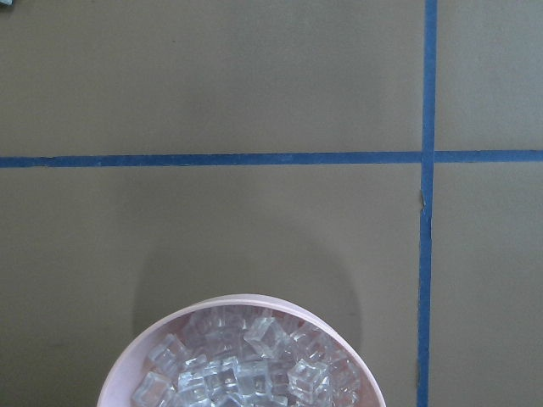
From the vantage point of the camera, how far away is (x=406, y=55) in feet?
1.090

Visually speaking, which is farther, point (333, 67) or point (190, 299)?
point (190, 299)

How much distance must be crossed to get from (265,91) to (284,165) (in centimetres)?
6.6

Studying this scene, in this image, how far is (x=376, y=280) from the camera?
348 millimetres

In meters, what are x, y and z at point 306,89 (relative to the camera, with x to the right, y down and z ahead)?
(0.029, -0.098, 0.339)

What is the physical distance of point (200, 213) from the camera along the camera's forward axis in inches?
13.85

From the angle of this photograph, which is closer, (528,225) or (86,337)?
(528,225)

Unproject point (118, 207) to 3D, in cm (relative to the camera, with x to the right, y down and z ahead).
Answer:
(-14.0, 0.5, 35.5)

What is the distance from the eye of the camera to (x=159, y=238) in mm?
356

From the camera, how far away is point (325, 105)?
0.339m

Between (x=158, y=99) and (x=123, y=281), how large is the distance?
6.63 inches

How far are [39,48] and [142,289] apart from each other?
0.771 ft

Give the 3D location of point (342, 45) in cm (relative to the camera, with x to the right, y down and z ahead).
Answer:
(5.9, -13.4, 33.4)

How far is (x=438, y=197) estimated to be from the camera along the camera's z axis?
340 millimetres

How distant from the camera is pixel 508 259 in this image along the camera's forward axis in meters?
0.341

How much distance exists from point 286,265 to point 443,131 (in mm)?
179

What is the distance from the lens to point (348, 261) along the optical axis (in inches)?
13.69

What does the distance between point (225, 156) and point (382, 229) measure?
0.152 m

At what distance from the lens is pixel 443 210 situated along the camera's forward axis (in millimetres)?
340

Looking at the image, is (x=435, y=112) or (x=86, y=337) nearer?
(x=435, y=112)

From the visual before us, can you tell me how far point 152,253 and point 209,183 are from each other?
0.274ft
